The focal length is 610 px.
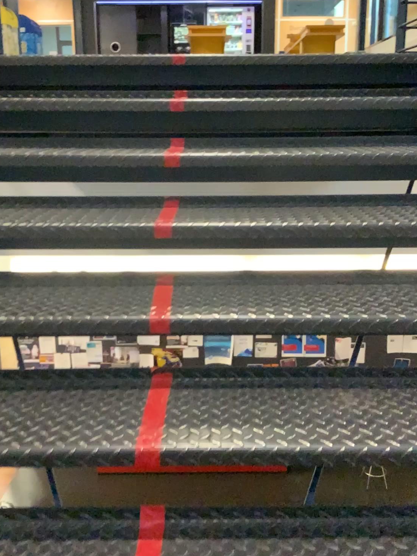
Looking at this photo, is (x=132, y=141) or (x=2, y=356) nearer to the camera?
(x=2, y=356)

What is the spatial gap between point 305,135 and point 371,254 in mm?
627

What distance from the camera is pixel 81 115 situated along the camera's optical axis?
2.29m

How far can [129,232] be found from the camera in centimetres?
172

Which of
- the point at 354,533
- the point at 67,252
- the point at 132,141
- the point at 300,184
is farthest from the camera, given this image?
the point at 132,141

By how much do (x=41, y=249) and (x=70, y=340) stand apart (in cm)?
44

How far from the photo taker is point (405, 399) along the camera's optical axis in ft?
4.50

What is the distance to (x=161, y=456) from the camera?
120 centimetres

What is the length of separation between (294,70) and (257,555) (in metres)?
1.94

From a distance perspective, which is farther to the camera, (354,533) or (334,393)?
(334,393)

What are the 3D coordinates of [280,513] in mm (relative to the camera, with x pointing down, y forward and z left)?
(478, 1236, -146)

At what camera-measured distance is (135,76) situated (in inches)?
97.8

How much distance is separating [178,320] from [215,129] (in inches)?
40.3

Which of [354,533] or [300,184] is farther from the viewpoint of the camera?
[300,184]

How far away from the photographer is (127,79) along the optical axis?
8.14ft

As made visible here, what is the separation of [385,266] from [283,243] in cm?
30

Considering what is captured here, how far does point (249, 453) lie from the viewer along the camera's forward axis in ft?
3.93

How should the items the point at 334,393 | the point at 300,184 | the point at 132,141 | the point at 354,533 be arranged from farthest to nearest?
the point at 132,141, the point at 300,184, the point at 334,393, the point at 354,533

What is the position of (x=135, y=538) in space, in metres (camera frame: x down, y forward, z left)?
(0.50, 1.17, 0.14)

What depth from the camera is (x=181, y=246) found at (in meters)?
1.79

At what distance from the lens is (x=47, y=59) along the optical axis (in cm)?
249

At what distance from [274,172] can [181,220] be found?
48 centimetres

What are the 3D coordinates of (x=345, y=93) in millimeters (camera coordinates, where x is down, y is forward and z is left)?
(-748, 2445, -555)
